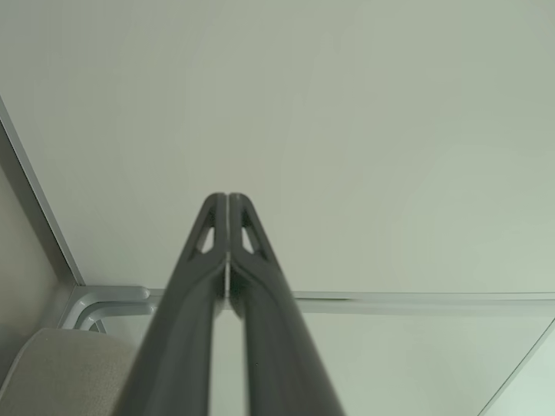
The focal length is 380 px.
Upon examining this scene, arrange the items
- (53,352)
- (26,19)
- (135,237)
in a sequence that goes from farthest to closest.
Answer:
1. (135,237)
2. (53,352)
3. (26,19)

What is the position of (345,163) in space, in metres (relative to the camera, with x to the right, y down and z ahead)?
(0.113, -0.076, 0.647)

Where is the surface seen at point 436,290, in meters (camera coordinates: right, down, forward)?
(0.332, 0.173, 0.858)

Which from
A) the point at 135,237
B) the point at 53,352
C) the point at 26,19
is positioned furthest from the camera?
the point at 135,237

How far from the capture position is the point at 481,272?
0.82 meters

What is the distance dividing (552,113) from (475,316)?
465 mm

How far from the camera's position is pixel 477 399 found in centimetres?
109.2

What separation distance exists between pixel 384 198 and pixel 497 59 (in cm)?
26.5

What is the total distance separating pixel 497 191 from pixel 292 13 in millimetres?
456

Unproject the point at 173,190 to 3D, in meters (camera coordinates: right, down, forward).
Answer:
(-0.190, -0.032, 0.671)

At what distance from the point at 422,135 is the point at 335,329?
49.5 centimetres

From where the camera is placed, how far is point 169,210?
2.302ft

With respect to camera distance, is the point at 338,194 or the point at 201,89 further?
the point at 338,194

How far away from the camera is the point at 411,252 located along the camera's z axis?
30.77 inches

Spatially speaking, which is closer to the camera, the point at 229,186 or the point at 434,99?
the point at 434,99

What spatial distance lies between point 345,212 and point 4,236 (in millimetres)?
658

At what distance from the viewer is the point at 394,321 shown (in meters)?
0.89

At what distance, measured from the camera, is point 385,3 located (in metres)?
0.49

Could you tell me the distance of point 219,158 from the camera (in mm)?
634

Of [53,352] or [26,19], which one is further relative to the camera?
[53,352]

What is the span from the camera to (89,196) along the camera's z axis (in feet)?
2.20

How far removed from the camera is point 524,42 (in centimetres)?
52.6

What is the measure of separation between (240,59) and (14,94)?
0.37m
